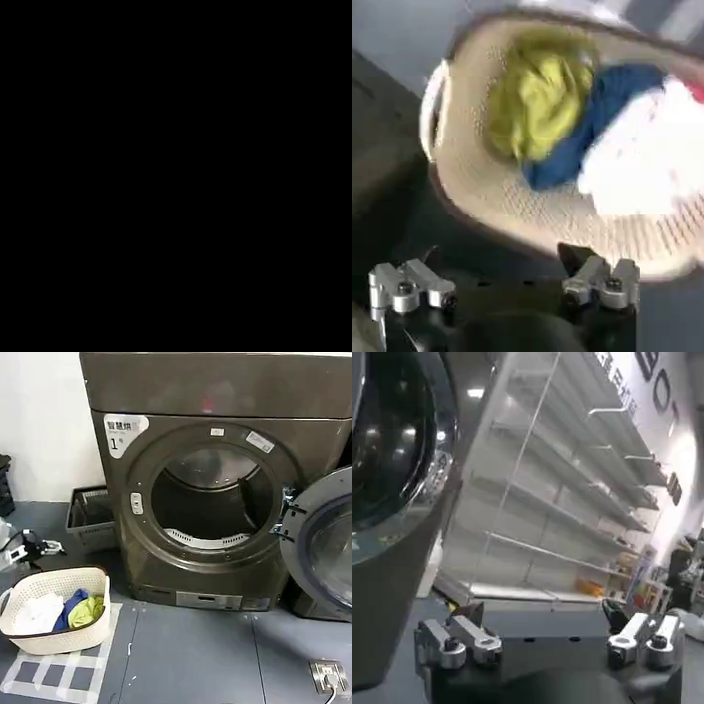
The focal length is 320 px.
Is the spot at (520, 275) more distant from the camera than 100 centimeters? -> no
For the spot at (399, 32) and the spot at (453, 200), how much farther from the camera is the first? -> 14.6 centimeters
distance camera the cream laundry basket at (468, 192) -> 49.0 centimeters
